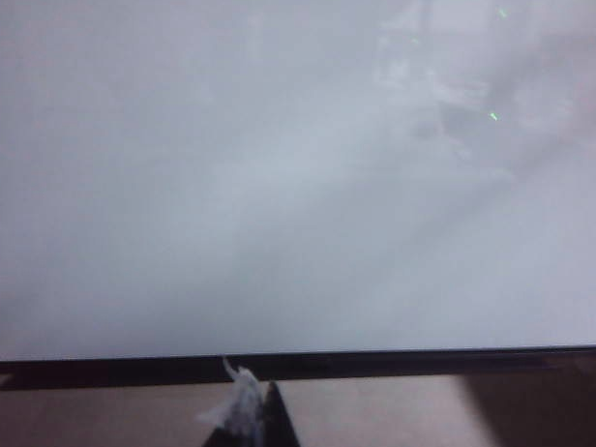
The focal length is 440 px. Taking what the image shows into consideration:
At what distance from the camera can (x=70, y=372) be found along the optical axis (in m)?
0.417

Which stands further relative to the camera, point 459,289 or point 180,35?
point 459,289

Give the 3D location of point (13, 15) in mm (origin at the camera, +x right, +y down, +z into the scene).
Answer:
(-203, -148, 314)

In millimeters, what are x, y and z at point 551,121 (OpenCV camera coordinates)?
(232, -94, 403)

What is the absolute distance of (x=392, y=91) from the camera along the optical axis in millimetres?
370

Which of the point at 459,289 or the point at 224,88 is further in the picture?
the point at 459,289

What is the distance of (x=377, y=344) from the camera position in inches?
18.63

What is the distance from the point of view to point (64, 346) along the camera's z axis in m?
0.421

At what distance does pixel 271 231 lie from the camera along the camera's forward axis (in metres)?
0.406

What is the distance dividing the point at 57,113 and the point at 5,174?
0.068m

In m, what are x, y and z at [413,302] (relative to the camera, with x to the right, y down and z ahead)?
(0.121, 0.083, 0.461)

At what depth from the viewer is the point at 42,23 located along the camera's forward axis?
12.56 inches

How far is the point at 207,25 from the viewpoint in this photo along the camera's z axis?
1.094ft

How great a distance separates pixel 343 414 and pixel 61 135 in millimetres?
341

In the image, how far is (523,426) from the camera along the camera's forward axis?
41.1 centimetres

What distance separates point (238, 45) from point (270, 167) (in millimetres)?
100

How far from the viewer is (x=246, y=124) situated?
1.200 ft

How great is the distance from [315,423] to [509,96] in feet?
1.107

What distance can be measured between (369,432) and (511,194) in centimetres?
26.1

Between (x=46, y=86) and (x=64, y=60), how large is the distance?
2.4 centimetres
